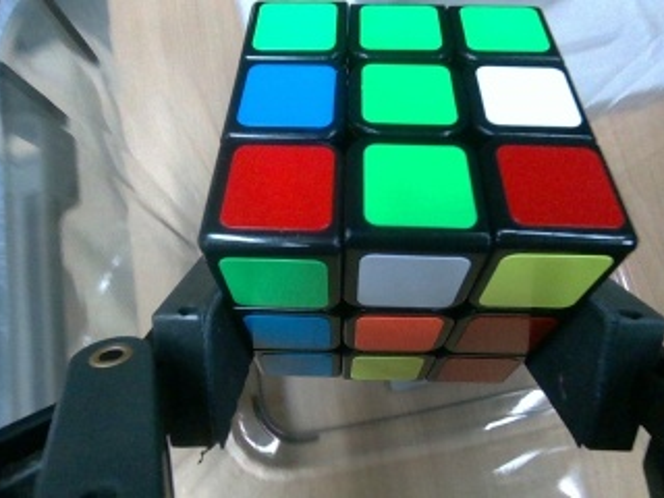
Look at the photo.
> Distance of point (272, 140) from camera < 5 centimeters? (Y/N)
N
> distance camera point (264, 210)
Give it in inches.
2.5 inches
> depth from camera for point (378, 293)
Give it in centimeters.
7.0 centimeters
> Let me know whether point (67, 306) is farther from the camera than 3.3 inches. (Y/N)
Y
